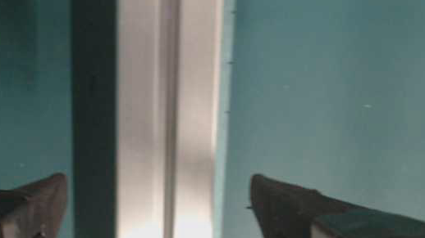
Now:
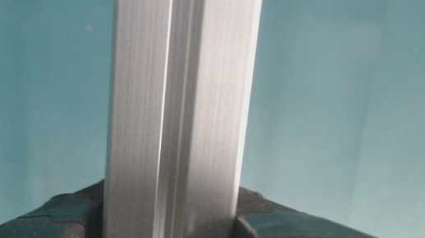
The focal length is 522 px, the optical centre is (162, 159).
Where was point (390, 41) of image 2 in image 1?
out of view
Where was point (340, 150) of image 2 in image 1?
out of view
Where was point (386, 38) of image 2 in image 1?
out of view
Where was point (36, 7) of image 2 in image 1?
out of view
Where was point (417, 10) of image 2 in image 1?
out of view
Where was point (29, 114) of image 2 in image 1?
out of view
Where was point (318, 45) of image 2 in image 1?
out of view
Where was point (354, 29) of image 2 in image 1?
out of view
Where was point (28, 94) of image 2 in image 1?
out of view
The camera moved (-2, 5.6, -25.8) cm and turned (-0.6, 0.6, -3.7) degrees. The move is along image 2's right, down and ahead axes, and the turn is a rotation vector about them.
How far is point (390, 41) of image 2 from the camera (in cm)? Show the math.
Same point in image 1: out of view, so can't triangulate
Depth by eye ≈ 44.7 cm
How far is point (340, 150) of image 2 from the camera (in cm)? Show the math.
Same point in image 1: out of view, so can't triangulate
Depth by eye ≈ 47.0 cm
